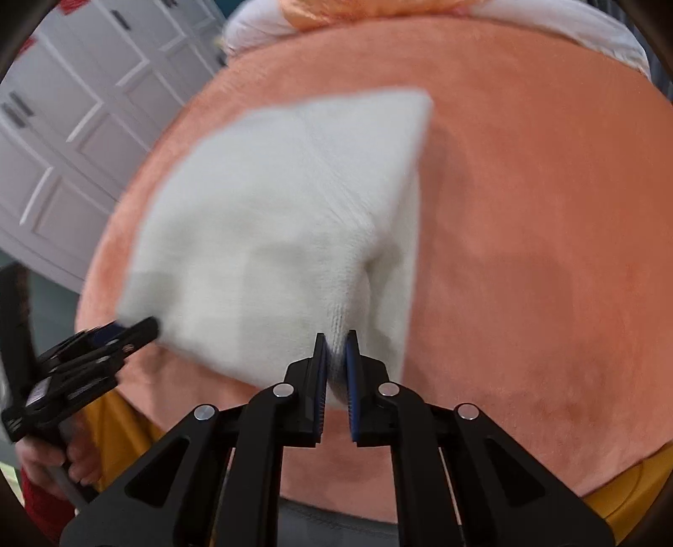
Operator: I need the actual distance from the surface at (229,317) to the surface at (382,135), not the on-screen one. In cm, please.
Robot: That's roughly 15.2 centimeters.
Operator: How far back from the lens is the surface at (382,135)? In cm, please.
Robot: About 15.2 centimeters.
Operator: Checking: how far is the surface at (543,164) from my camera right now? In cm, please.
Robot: It's 15.7 centimeters away.
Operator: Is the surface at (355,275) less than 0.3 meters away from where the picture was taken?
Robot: yes
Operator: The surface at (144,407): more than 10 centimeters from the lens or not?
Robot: yes
